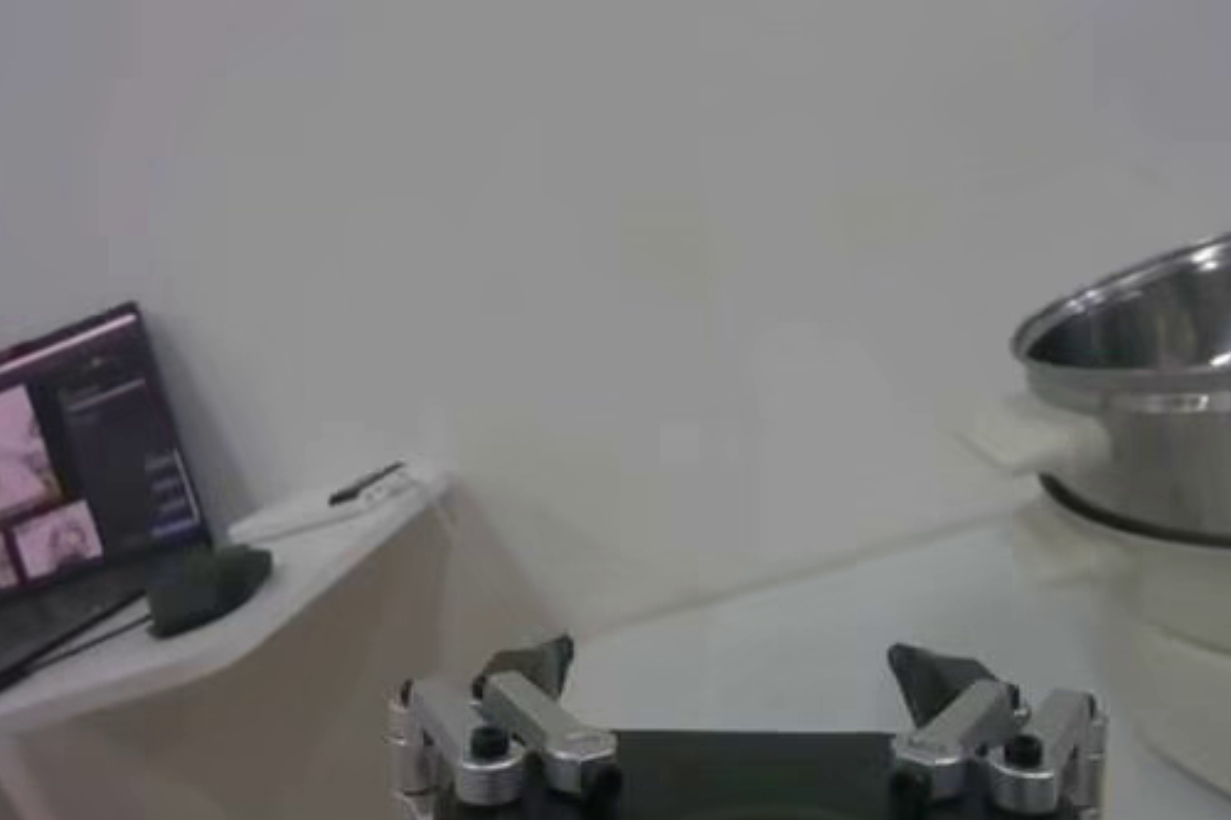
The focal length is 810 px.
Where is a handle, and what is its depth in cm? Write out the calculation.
Pixel: (1030, 439)
Opposite edges: (961, 434), (1106, 434)
Apparent size = 1106 - 961 = 145 px
Physical size ~ 6.9 cm
Depth = focal length * physical size / apparent size = 810 * 6.9 / 145 = 38.5 cm
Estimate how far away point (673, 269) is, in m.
0.72
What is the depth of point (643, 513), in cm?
78.9
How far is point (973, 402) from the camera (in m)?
0.72
